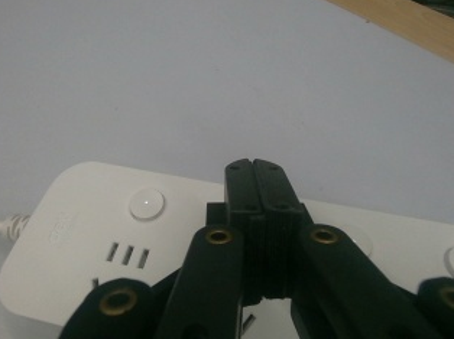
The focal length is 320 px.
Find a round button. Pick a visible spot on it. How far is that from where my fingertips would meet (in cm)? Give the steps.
Where the fingertips would meet: pixel (241, 184), depth ≈ 11.2 cm
Round button: pixel (148, 202), depth ≈ 13.1 cm
Ahead = object depth - fingertip depth = 13.1 - 11.2 = 1.9 cm
Right of the fingertips ≈ -3.7 cm
Down from the fingertips ≈ 0.9 cm
Total distance = √(ahead² + right² + down²) = √(1.9² + (-3.7)² + 0.9²) = 4.3 cm
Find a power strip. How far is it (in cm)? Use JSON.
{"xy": [117, 219], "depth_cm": 12.8}
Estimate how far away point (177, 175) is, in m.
0.18
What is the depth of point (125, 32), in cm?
25.6
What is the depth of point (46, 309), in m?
0.11
